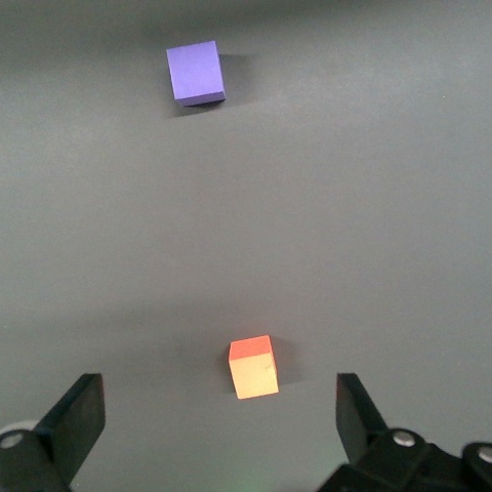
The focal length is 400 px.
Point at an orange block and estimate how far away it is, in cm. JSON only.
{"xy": [252, 366], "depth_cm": 56.3}
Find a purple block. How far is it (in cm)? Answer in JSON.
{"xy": [196, 72], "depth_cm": 48.7}
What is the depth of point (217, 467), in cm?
66.1
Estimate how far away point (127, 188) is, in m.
0.574
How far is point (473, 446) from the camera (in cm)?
10.6
